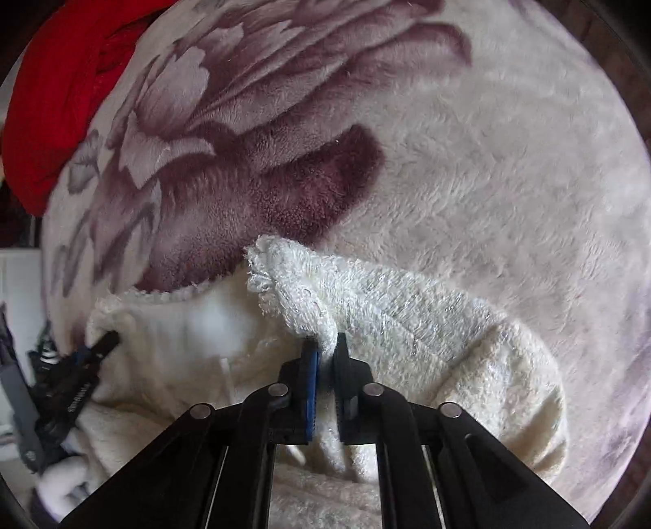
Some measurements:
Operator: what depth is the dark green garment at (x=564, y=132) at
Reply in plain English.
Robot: I can't tell, because I don't see any dark green garment.
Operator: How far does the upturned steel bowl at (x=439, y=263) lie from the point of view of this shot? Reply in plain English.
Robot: I don't see any upturned steel bowl in this image.
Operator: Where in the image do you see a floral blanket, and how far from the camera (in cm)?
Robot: (x=468, y=163), 10.5 centimeters
